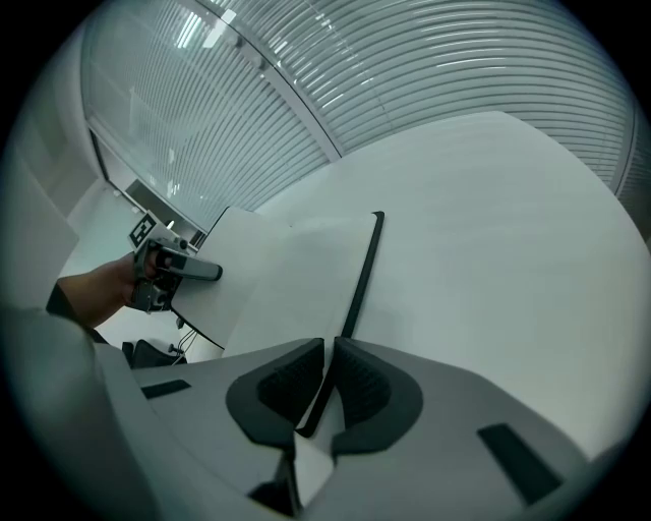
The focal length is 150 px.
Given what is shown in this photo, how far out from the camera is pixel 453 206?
0.408ft

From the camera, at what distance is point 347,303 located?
0.13m

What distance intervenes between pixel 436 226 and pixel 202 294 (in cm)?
30.1

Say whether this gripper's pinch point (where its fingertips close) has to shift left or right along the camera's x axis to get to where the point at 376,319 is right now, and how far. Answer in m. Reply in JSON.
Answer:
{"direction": "right", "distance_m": 0.047}

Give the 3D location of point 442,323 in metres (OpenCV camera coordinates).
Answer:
(0.078, 0.043, 0.084)

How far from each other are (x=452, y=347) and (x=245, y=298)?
0.23m

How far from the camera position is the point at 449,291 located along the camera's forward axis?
0.309ft

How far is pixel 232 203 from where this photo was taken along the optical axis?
68.9 cm

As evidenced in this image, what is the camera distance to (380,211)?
0.17m

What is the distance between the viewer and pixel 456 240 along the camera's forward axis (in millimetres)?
108

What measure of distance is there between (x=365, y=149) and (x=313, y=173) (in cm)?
17.1

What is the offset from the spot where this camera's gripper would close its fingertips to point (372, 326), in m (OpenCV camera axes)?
(0.043, 0.000, 0.006)

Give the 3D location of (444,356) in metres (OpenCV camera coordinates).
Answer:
(0.077, 0.064, 0.076)

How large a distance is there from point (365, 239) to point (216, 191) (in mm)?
841

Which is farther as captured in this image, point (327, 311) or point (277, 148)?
point (277, 148)

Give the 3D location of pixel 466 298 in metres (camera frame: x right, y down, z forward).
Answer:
(0.098, 0.028, 0.084)

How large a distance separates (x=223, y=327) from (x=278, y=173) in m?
0.52

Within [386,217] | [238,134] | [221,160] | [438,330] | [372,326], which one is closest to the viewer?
[438,330]

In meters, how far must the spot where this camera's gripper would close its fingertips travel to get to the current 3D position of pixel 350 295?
0.04

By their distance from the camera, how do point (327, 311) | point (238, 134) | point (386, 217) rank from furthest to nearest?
point (238, 134)
point (386, 217)
point (327, 311)

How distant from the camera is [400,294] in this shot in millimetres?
114

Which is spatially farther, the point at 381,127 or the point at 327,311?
the point at 381,127

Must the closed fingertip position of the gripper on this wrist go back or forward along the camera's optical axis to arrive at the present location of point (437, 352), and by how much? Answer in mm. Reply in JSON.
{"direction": "back", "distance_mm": 29}

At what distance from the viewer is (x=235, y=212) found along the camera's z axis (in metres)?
0.25

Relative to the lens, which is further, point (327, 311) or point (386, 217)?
point (386, 217)

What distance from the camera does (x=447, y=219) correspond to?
122 millimetres

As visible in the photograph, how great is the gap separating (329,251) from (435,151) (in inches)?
9.24
